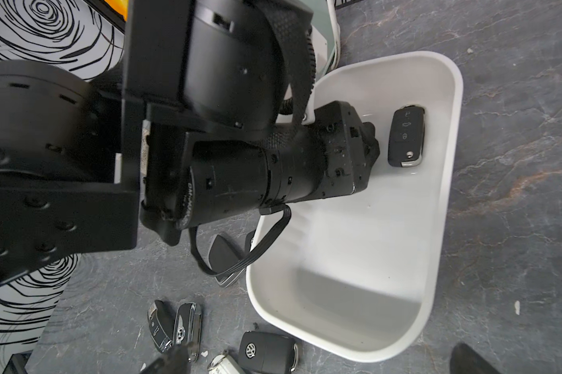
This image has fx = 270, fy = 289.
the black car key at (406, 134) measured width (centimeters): 3.4
